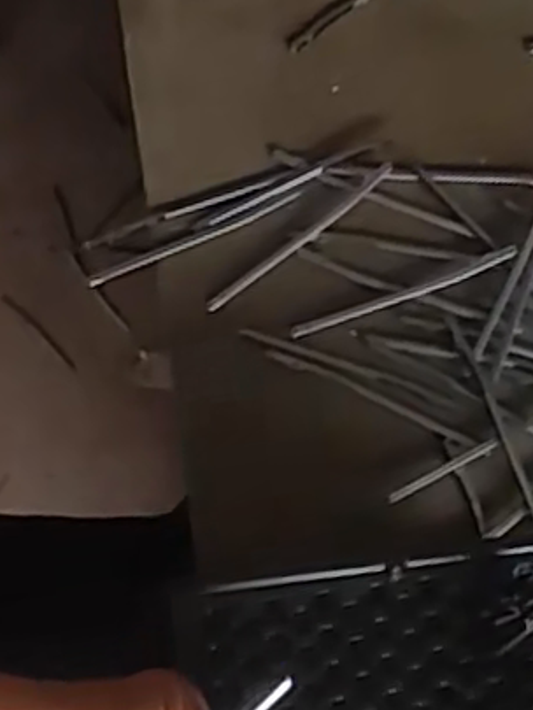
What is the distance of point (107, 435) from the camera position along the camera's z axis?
996 millimetres

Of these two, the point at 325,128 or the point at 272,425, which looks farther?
the point at 325,128

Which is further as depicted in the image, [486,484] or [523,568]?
[486,484]

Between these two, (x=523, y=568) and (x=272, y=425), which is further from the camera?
(x=272, y=425)

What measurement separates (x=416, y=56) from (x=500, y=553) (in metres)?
0.272

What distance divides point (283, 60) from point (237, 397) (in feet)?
0.563

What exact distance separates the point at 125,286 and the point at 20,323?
0.114 m

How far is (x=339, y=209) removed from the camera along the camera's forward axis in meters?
0.510

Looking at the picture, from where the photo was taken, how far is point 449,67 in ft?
1.772

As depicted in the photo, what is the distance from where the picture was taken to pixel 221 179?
0.517 meters

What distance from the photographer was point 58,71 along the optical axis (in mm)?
1096

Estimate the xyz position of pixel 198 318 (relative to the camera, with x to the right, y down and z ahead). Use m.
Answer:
(-0.031, -0.016, 0.494)

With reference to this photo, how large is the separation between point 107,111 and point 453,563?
78.7 centimetres

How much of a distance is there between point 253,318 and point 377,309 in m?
0.056

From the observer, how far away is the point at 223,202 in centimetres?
51.3

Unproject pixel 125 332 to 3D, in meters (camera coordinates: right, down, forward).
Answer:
(-0.135, -0.021, 1.031)

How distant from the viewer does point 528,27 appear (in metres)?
0.555

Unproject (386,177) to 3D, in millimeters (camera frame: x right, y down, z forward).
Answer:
(56, -81, 517)

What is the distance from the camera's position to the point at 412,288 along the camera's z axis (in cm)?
49.7

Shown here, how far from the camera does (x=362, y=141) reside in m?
0.525

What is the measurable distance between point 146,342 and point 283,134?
1.697ft

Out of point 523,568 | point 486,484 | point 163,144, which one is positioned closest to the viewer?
point 523,568

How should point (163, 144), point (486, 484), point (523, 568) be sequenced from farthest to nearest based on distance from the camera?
1. point (163, 144)
2. point (486, 484)
3. point (523, 568)
